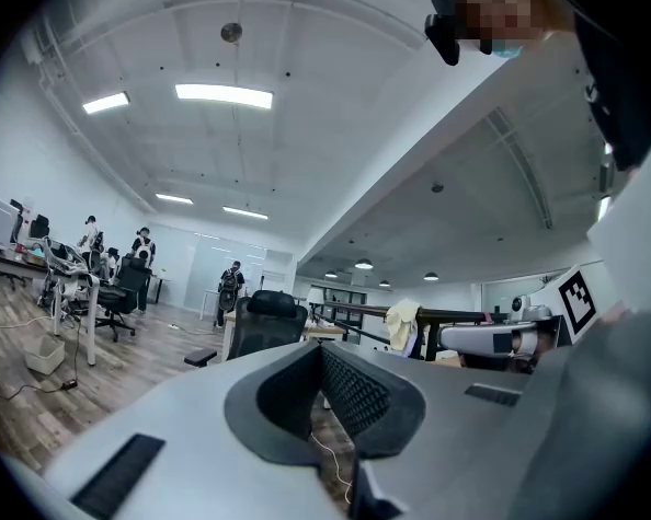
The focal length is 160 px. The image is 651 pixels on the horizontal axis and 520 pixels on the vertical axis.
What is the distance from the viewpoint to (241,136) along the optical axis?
8.178ft

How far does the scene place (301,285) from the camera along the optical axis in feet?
21.100

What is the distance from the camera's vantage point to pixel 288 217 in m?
5.102

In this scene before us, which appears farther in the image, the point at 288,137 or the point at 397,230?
the point at 397,230

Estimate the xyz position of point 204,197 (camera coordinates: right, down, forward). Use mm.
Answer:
(-3873, -2011, 4396)

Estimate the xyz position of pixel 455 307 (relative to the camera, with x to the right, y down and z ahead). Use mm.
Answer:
(4751, 1725, 5043)

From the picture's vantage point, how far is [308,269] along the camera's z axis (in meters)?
6.375

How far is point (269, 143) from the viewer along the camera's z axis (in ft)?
8.834

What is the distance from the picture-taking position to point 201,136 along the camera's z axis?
237.8cm

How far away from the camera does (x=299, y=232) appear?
5343 mm

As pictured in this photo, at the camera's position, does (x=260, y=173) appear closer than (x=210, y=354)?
No

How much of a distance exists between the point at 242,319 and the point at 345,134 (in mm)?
2984

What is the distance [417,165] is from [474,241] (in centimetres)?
386.5

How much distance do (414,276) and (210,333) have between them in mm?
6544

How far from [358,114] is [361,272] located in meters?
5.312

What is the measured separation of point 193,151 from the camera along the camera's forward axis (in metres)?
2.732

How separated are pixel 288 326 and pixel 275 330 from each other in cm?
9.0

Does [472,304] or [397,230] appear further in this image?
[472,304]

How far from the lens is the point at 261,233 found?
4.976 meters

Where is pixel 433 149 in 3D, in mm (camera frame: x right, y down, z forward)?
(820, -838, 985)

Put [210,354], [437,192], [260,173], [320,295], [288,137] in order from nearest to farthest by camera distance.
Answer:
[210,354] → [320,295] → [437,192] → [288,137] → [260,173]

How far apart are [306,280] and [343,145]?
498.0cm

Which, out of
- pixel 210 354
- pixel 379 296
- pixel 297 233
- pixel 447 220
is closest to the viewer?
pixel 210 354
